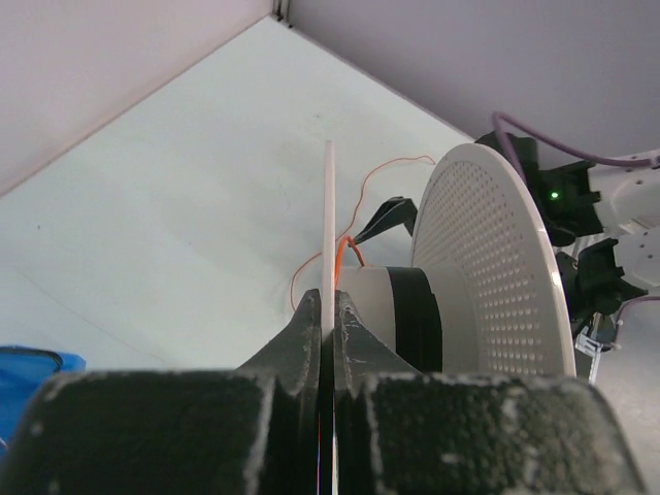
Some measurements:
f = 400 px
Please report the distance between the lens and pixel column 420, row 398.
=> 32 mm.
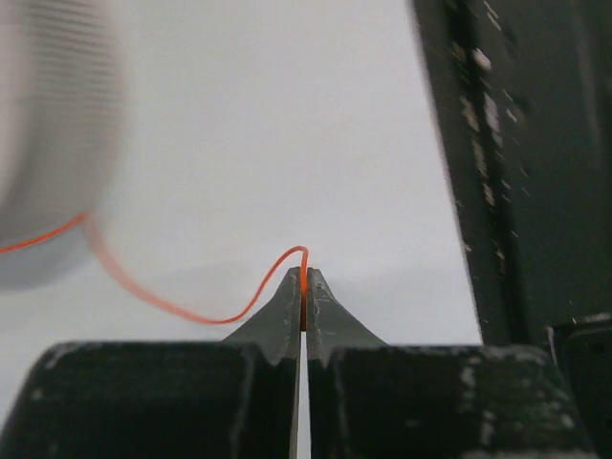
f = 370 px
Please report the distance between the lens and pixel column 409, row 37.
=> 176 mm.
